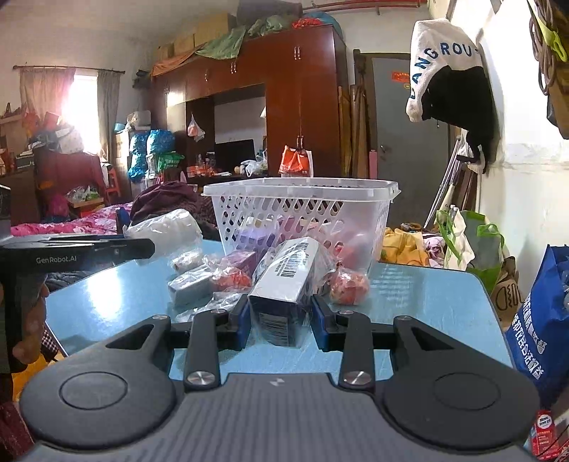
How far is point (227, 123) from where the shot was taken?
336.4cm

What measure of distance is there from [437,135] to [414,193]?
671 mm

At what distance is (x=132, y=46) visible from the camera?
2975mm

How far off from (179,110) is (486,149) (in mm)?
3450

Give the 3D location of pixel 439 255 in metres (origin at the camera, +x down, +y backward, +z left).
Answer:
(0.101, -0.992, -0.659)

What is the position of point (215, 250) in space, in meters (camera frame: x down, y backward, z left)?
(0.037, -0.506, 0.135)

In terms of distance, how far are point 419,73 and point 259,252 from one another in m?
1.177

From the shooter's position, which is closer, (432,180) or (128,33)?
(432,180)

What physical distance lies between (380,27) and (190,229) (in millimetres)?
3393

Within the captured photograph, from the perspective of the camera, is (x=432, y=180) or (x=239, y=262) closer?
(x=239, y=262)

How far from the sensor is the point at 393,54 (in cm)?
230.2

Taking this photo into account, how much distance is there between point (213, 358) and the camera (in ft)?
0.209

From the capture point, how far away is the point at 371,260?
13.46 inches

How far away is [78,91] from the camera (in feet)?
8.044

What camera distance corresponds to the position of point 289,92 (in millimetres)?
2465

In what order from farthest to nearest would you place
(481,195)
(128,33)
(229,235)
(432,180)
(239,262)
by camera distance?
(128,33) → (432,180) → (481,195) → (229,235) → (239,262)

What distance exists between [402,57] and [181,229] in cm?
311.6

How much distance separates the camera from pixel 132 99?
3266 millimetres

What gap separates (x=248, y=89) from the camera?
2.764 meters

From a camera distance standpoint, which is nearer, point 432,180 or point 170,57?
point 432,180

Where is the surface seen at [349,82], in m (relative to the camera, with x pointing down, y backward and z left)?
(-1.677, -2.605, -0.733)

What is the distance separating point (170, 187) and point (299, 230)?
4.654 feet

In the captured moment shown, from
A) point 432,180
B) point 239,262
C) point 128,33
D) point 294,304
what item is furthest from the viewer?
point 128,33
